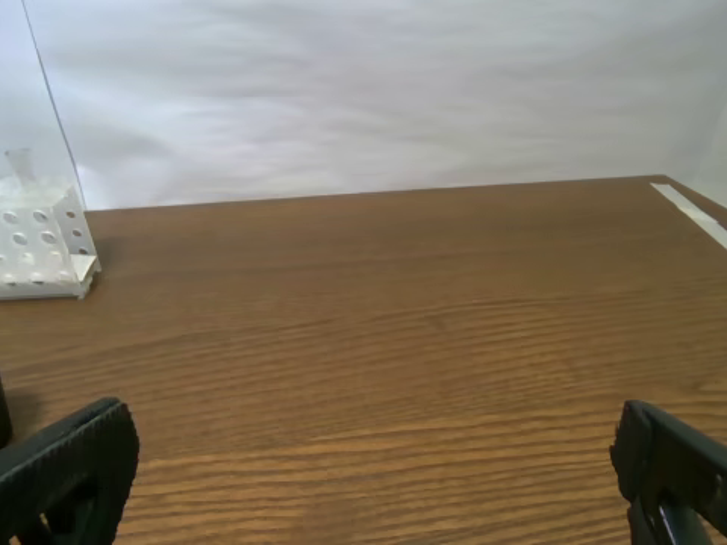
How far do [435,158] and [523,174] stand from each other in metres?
0.130

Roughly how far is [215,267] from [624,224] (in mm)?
460

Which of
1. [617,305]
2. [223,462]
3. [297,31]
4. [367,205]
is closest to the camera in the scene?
[223,462]

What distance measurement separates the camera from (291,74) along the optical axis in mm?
551

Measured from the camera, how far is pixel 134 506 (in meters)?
0.093

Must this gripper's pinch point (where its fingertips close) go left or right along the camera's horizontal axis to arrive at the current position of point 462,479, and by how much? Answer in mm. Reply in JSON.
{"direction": "right", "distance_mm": 55}

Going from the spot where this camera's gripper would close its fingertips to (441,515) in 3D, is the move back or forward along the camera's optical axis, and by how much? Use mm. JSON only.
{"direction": "forward", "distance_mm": 167}

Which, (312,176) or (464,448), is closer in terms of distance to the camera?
(464,448)

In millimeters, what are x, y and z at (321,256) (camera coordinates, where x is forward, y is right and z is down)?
(503, -42, -16)

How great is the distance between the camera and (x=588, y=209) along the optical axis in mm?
605

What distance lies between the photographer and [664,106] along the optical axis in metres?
0.648

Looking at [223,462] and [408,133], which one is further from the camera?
[408,133]

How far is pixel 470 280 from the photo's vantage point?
1.528 ft

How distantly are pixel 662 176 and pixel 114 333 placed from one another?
2.396ft

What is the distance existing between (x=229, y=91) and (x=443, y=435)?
433 mm

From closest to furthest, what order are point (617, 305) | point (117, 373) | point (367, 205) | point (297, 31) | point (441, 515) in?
point (441, 515)
point (117, 373)
point (617, 305)
point (297, 31)
point (367, 205)

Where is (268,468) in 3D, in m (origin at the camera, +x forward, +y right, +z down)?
(0.291, -0.056, 0.116)

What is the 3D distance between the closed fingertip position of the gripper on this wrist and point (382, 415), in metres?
0.236

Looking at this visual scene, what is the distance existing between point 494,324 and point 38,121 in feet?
1.690

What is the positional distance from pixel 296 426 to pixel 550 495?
157mm

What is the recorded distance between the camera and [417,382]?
1.154 feet

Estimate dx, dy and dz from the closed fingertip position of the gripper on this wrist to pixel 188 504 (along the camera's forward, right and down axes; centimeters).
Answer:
(17.3, -9.9, 9.7)

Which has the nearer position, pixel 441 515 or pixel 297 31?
pixel 441 515

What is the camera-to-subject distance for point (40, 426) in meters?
0.316

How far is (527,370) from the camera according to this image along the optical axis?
1.185 feet

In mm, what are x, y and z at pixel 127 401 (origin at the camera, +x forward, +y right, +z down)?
(335, -159, 87)

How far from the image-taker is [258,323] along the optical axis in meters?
0.409
